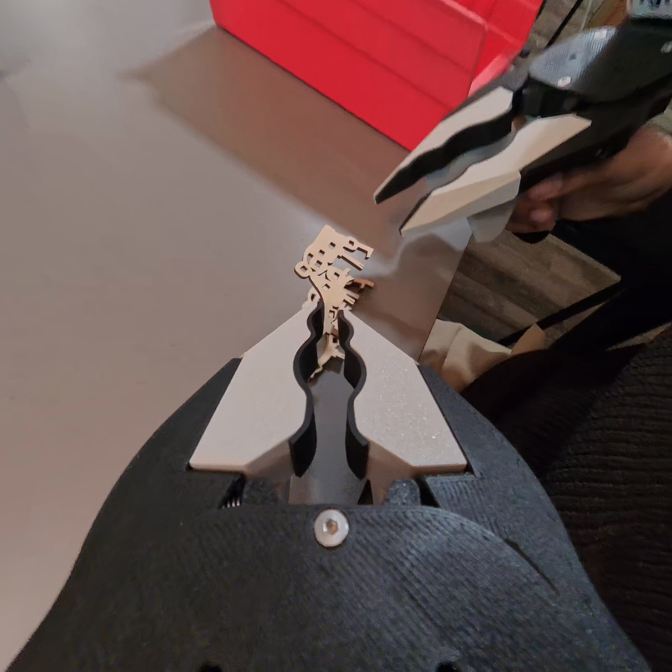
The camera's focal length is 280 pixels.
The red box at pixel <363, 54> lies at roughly 0.243 metres from the camera.
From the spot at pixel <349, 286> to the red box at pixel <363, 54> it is 0.209 metres.
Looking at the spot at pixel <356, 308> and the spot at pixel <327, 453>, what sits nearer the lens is the spot at pixel <327, 453>.
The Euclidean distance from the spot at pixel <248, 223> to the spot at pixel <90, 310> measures 0.116 metres.
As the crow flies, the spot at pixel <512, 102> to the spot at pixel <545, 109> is 0.020 metres.
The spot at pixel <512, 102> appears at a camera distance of 0.179 metres.
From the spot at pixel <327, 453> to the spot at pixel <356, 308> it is 0.100 metres.
